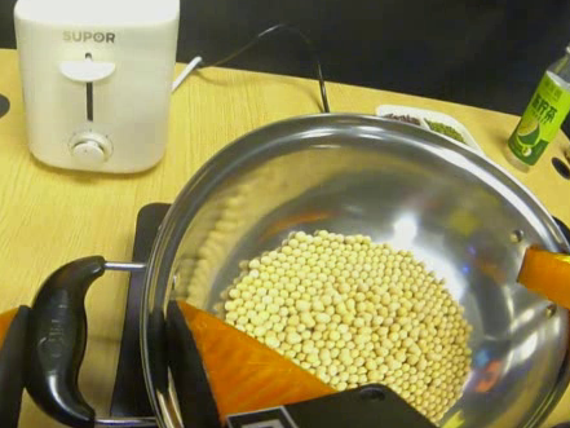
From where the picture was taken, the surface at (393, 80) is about 30 in away.
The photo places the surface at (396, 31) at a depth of 26 in.
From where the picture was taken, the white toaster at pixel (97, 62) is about 10 in away.
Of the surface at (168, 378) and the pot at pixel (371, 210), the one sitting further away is the pot at pixel (371, 210).
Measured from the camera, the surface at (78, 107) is 12 in away.
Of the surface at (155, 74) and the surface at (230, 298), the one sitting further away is the surface at (155, 74).
